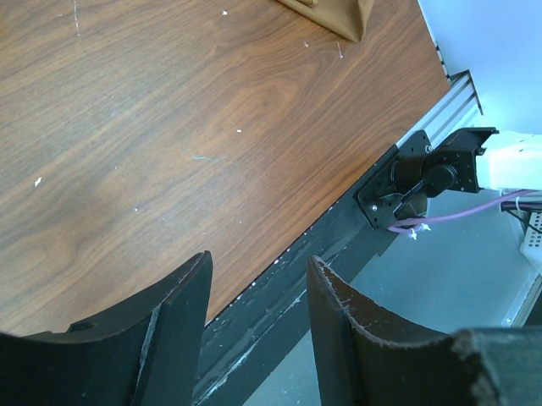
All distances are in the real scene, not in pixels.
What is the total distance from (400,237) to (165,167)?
39.5 cm

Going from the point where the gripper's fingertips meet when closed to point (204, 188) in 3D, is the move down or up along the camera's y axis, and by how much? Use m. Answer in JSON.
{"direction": "up", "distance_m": 0.045}

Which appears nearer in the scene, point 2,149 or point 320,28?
point 2,149

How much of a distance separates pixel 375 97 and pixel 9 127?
0.474 m

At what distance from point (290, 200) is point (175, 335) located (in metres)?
0.361

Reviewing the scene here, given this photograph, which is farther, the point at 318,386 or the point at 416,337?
the point at 318,386

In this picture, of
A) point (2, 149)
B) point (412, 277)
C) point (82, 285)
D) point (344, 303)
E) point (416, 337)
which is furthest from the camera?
point (412, 277)

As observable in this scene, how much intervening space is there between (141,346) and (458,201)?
0.689m

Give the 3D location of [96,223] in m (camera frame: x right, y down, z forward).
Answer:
(-0.179, 0.018, 0.326)

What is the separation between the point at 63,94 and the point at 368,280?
1.513 ft

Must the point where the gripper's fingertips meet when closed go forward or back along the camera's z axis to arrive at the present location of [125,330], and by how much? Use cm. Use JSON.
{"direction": "back", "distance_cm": 8.1}

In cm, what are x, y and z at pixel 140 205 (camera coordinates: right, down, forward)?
(-14.4, 0.0, 34.7)

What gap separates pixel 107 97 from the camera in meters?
0.329

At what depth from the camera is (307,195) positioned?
461mm

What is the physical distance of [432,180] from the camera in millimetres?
443

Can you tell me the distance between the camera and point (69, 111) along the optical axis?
0.312 metres

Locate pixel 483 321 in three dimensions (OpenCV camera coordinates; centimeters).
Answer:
(44.0, 24.6, 69.2)

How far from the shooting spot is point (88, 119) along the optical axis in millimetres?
321

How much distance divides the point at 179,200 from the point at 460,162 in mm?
348

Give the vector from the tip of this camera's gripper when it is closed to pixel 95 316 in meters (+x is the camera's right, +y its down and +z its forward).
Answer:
(-0.036, 0.002, -0.069)

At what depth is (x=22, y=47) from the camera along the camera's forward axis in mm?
293

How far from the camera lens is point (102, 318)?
76 mm

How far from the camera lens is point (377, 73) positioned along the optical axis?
52.9 centimetres

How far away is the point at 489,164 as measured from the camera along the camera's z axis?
1.284 ft

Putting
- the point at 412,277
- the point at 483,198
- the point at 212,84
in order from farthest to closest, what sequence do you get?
1. the point at 483,198
2. the point at 412,277
3. the point at 212,84

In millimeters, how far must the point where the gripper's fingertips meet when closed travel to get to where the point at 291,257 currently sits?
303

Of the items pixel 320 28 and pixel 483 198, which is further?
pixel 483 198
